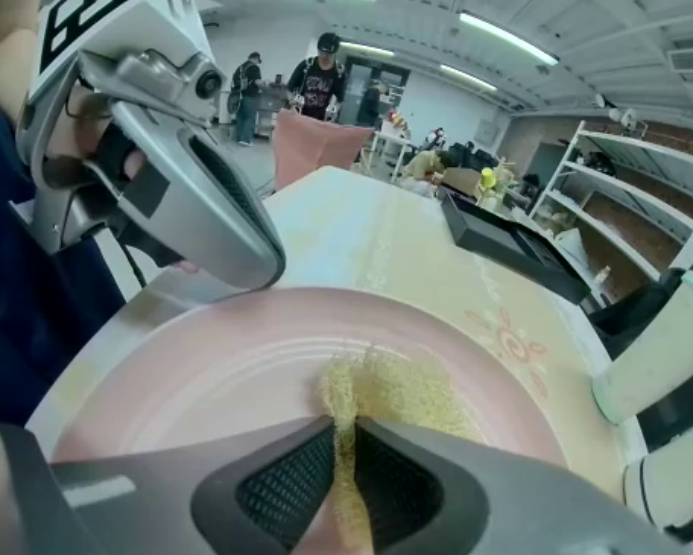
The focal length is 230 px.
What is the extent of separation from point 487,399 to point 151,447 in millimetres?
190

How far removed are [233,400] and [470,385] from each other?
0.145 meters

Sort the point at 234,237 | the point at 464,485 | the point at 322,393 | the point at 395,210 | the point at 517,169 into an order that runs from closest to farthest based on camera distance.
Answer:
the point at 464,485 → the point at 234,237 → the point at 322,393 → the point at 395,210 → the point at 517,169

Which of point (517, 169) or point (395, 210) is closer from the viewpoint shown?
point (395, 210)

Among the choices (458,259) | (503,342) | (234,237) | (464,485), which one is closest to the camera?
(464,485)

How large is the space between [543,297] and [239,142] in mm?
4841

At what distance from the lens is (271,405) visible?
0.106m

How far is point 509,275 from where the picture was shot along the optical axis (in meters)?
0.329

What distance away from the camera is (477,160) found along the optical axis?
12.472 feet

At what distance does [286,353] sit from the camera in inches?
5.11

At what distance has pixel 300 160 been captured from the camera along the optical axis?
4.855 ft

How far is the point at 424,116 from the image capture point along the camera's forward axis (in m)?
4.488

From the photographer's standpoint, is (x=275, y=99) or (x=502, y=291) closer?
(x=502, y=291)

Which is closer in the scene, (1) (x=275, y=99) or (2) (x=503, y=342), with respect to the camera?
(2) (x=503, y=342)

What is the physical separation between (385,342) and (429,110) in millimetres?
5951

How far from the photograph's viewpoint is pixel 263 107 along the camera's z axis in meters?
3.752

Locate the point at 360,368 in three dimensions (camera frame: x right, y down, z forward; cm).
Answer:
(0.8, 5.1, 12.1)

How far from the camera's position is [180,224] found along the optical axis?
82 millimetres

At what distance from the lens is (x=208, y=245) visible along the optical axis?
0.092 meters

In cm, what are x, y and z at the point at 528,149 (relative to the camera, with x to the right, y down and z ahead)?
(324.8, -239.7, 329.4)

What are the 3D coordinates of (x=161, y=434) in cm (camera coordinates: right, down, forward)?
(-8.7, 7.0, 7.5)

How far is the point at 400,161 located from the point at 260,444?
433.0cm
